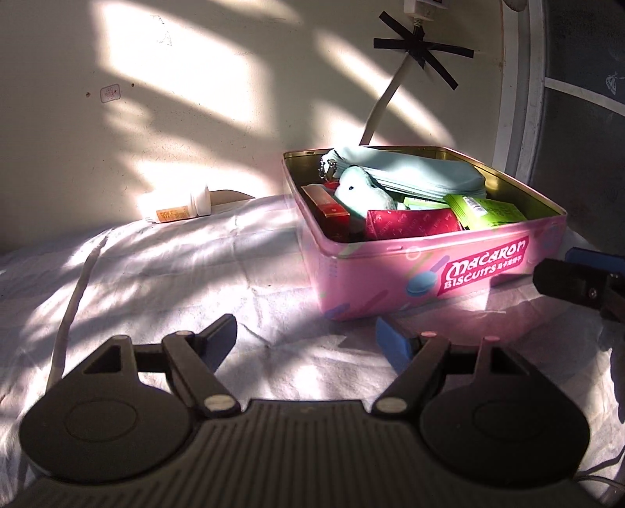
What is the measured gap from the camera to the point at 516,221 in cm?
26.2

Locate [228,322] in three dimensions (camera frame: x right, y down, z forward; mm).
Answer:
(-35, 32, 129)

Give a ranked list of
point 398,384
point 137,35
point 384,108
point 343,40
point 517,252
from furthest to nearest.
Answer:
point 384,108 → point 343,40 → point 137,35 → point 517,252 → point 398,384

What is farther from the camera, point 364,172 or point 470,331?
point 364,172

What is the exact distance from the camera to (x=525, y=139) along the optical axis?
0.48 meters

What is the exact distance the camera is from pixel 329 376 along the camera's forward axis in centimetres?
18.8

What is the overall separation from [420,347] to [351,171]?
0.847ft

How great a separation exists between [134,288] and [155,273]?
0.03m

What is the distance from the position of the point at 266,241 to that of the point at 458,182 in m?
0.25

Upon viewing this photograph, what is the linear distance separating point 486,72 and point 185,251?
0.65 m

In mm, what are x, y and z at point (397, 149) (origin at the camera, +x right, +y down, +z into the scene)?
(161, -182, 472)

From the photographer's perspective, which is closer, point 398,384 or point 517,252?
point 398,384

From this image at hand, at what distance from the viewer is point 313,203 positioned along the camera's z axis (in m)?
0.29

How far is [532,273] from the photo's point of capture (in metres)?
0.26

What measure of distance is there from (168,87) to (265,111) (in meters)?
0.15

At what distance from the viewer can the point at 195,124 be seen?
38.4cm

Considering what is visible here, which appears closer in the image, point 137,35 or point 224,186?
point 137,35

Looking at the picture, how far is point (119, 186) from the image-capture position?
0.40 meters

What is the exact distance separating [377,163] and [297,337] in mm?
258

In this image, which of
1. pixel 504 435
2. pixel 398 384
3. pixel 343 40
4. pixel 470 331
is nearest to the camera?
pixel 504 435

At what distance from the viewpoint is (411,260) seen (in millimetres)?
207

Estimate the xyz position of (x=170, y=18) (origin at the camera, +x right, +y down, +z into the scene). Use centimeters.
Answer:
(-19.1, -33.3, 27.9)

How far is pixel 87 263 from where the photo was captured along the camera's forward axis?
0.32m
